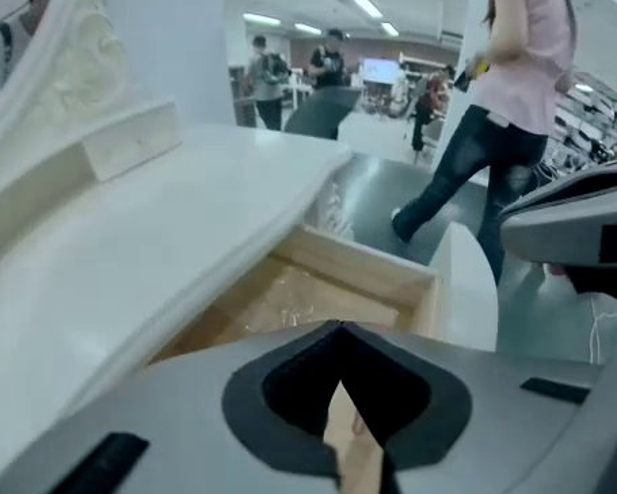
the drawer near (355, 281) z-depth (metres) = 0.281
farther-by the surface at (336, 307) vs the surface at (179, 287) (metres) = 0.137
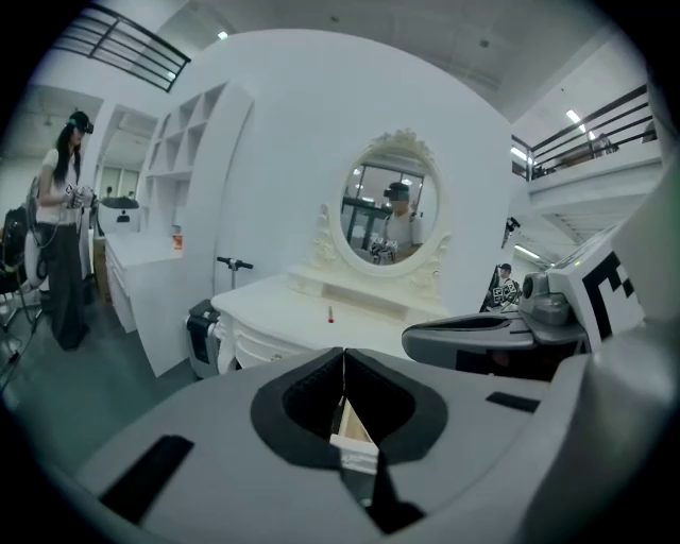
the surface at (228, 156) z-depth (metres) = 0.796
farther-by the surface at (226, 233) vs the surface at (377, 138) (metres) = 0.287
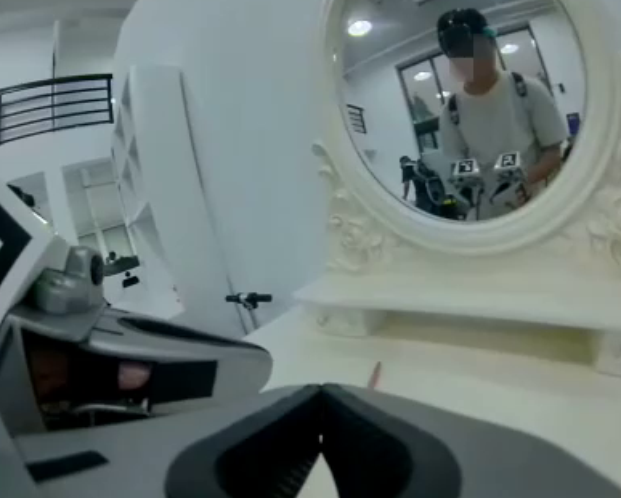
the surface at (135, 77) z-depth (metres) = 0.830
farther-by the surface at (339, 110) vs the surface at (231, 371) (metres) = 0.372
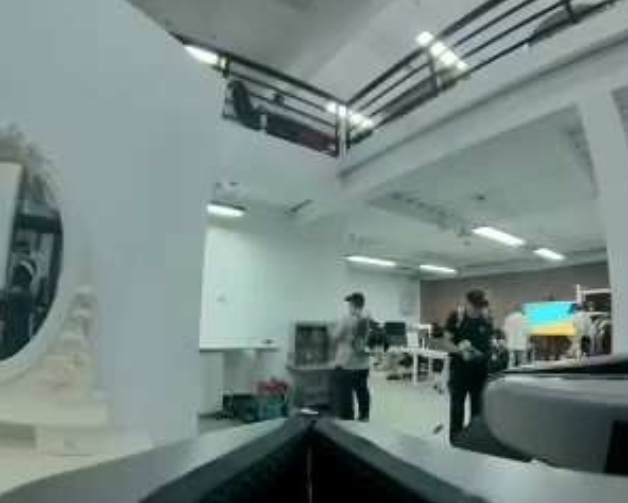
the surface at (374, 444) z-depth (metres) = 0.087
